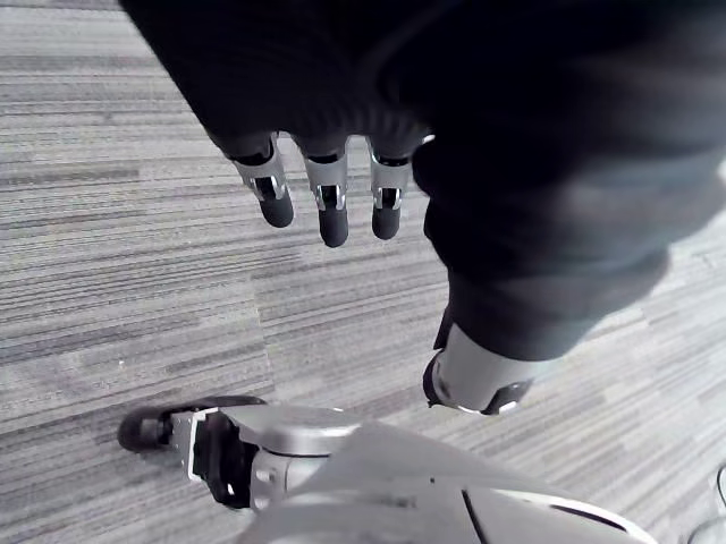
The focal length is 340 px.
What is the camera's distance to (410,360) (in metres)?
0.62

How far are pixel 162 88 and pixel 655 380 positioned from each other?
116.4 centimetres

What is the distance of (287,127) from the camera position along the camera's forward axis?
3.27 inches

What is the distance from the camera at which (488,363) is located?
0.10m

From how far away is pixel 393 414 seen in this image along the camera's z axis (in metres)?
0.59

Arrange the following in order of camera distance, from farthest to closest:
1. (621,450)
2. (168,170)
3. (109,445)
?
1. (621,450)
2. (168,170)
3. (109,445)

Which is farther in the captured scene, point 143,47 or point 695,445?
point 695,445

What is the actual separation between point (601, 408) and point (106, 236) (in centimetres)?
94.8

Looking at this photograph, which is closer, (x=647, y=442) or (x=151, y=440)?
(x=151, y=440)

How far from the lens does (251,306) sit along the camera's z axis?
540mm

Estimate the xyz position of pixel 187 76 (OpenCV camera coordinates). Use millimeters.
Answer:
(-37, -42, 69)

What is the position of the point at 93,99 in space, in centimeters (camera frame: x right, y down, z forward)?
(-41.3, -27.1, 50.0)

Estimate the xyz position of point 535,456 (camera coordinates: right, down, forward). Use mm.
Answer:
(303, 323, 637)

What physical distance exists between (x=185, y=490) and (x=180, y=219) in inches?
15.17

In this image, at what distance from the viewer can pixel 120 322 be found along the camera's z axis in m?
0.47

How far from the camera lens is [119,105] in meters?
0.51

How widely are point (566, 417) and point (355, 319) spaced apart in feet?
1.54

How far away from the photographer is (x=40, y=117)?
1.548 ft

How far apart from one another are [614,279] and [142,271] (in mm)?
569

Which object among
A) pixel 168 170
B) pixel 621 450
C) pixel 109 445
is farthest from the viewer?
pixel 621 450

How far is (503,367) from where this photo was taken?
0.10 metres

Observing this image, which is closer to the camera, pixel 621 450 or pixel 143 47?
pixel 143 47

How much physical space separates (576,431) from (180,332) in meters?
0.75
